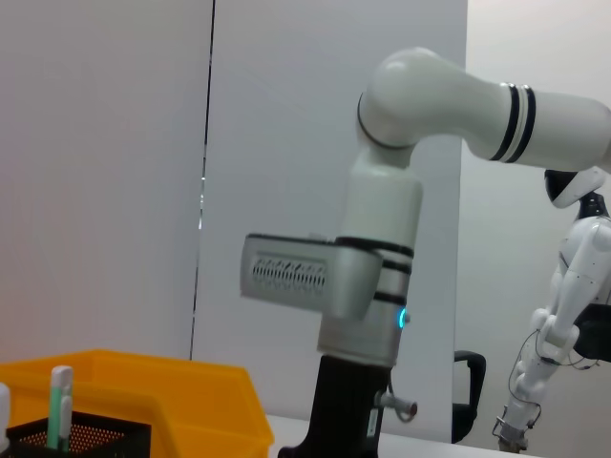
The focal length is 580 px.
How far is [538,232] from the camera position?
2379 millimetres

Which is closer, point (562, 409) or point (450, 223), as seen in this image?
point (450, 223)

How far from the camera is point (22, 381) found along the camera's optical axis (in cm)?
47.3

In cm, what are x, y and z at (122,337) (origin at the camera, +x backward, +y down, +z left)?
(-75.2, 13.7, 22.7)

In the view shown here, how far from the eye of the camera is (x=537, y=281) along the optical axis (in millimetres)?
2366

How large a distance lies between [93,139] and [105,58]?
0.103 meters

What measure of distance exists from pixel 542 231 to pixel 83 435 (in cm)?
227.8

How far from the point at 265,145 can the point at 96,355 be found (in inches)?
16.47

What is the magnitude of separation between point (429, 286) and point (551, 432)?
74.81 inches

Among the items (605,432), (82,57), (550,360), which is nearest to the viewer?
(82,57)

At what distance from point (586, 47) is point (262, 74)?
1.880 m

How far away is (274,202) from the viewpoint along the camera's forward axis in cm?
87.6

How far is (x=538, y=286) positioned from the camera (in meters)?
2.363

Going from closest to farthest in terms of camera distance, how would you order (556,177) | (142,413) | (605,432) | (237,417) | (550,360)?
1. (142,413)
2. (237,417)
3. (550,360)
4. (556,177)
5. (605,432)

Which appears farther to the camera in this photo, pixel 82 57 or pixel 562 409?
pixel 562 409

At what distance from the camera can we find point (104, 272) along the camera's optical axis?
71.7cm

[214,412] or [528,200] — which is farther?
[528,200]

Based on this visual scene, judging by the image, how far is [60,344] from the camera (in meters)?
0.655

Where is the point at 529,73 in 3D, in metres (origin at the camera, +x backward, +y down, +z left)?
(-2.343, -0.630, -0.918)

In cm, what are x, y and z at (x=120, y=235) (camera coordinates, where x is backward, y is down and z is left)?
(-74.2, 0.5, 22.7)

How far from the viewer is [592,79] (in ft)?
7.461

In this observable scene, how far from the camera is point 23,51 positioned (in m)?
0.596

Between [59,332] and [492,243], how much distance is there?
2066 mm
